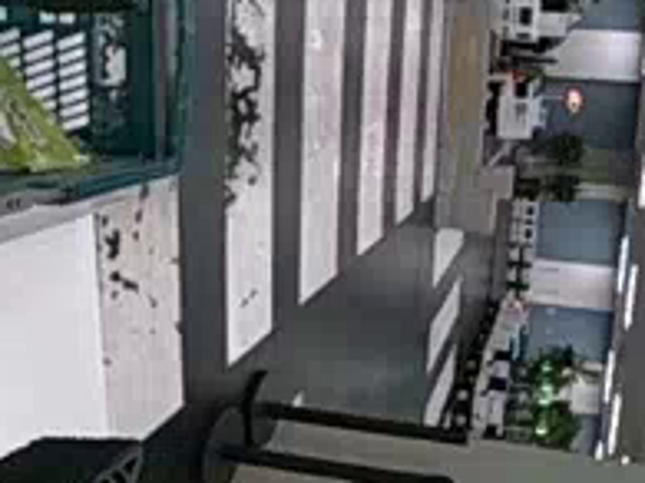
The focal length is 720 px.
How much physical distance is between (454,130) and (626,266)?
7.569m

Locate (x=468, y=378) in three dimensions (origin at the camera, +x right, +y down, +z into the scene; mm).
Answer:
(1885, 1769, 9125)

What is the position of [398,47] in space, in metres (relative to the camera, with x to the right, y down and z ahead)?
(0.507, -1.277, 4.671)

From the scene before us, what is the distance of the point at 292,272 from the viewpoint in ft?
10.819

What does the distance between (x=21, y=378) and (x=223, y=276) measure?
6.723ft

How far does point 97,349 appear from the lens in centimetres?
70.5

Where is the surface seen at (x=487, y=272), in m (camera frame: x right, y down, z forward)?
(2.773, 0.524, 11.771)

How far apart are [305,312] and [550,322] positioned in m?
11.526

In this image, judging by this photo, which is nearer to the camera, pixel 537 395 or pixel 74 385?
pixel 74 385

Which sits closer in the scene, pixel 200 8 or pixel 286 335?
pixel 200 8

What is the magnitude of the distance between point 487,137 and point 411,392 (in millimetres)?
3888

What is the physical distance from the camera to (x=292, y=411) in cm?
301.7

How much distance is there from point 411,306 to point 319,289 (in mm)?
2405

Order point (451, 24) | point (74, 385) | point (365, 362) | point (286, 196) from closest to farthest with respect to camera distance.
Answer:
point (74, 385) → point (286, 196) → point (365, 362) → point (451, 24)

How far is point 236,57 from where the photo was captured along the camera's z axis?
2560 mm

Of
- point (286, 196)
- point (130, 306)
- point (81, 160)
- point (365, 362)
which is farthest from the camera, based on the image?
point (365, 362)

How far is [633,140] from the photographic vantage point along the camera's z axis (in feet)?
42.794

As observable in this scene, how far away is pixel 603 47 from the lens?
13.003m

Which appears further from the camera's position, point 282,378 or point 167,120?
point 282,378

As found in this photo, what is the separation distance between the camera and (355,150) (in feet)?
13.161

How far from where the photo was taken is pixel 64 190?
0.401 metres

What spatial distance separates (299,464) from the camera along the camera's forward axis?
258.3 centimetres

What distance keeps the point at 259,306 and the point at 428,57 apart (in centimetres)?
333.4
